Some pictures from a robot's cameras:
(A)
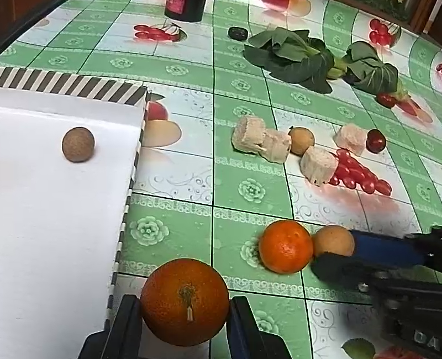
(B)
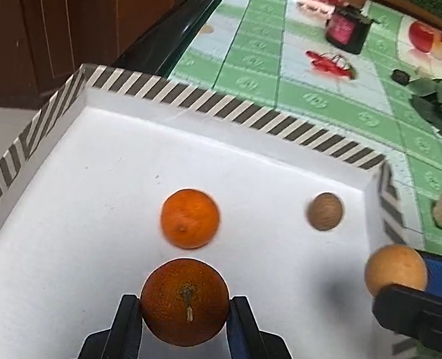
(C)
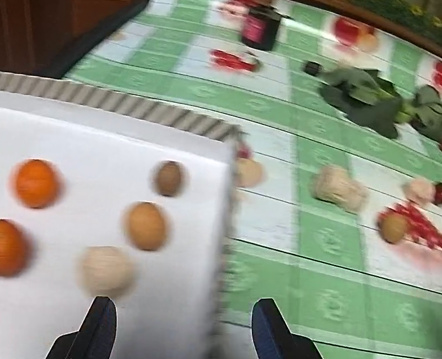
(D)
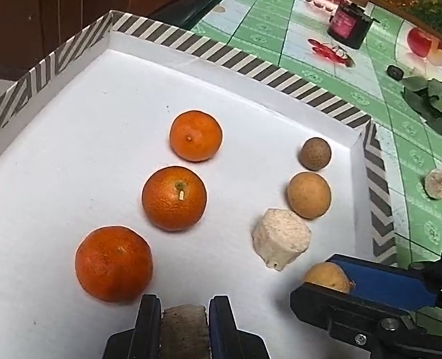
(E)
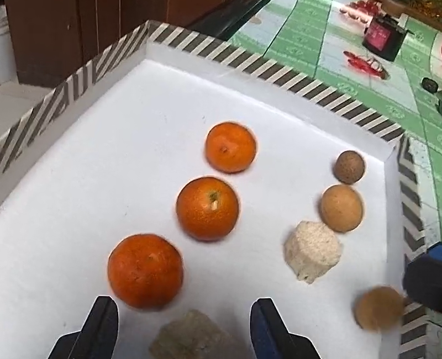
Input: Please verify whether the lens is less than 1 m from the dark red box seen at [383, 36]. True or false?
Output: true
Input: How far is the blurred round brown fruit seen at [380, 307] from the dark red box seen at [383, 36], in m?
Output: 0.427
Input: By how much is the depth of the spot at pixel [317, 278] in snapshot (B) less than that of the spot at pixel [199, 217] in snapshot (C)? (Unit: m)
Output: 0.038
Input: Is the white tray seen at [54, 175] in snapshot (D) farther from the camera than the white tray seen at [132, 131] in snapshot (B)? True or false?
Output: false
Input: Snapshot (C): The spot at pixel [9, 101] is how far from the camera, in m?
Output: 0.244
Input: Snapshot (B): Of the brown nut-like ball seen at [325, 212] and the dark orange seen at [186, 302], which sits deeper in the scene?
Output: brown nut-like ball
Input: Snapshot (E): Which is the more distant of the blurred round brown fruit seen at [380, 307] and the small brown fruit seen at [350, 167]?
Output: small brown fruit
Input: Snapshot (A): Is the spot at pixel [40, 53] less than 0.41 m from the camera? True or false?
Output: true
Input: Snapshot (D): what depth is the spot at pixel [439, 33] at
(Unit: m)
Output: 1.093
